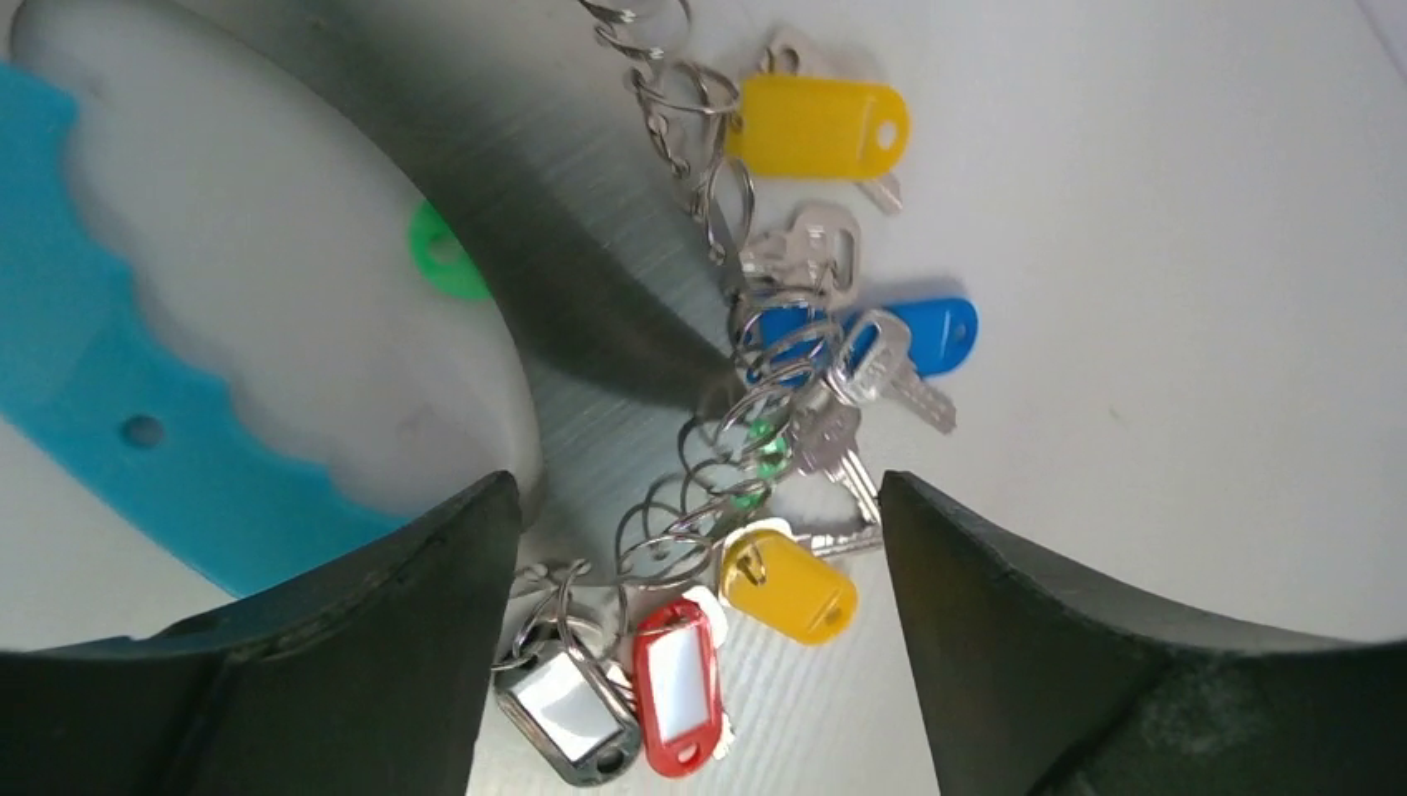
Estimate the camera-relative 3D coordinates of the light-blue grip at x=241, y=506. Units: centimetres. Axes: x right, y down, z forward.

(-8.4, 1.8, 12.7)

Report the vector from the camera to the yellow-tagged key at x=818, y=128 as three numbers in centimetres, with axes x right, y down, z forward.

(2.4, -6.1, 15.7)

